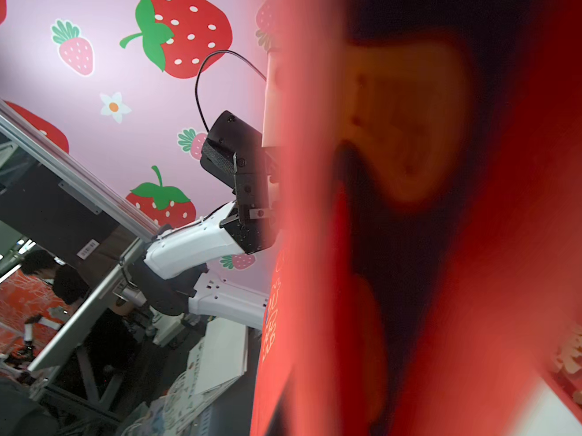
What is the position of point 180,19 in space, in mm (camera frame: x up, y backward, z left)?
(386, -627, 226)

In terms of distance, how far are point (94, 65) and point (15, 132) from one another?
0.708 feet

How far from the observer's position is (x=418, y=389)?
0.060m

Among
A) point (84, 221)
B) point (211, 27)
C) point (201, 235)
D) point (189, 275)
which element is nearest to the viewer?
point (201, 235)

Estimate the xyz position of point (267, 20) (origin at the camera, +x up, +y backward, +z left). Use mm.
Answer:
(399, -628, 47)

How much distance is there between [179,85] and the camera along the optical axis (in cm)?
68.0

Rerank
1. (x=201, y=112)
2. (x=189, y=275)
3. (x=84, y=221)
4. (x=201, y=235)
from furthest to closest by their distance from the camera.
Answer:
1. (x=84, y=221)
2. (x=201, y=112)
3. (x=189, y=275)
4. (x=201, y=235)

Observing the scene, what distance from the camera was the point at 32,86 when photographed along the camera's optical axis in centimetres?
67.8

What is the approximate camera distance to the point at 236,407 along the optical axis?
81 millimetres

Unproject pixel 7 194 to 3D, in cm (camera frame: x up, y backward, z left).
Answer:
(5.6, -78.9, 66.1)

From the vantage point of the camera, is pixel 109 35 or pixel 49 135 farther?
pixel 49 135

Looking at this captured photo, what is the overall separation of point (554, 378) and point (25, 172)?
1.110m

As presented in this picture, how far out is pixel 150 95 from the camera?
0.689m

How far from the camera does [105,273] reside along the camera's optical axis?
0.920 meters

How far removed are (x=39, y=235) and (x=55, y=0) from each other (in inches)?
20.16

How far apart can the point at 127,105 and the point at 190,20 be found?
0.224m

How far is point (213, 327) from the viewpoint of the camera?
98.6 centimetres

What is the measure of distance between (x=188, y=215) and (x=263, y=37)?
0.448 m

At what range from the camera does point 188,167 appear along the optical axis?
758 millimetres

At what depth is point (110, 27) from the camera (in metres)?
0.633

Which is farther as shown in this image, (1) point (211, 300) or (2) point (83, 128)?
(2) point (83, 128)

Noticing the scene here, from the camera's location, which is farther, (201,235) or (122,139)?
(122,139)

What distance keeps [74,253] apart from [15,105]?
1.182ft
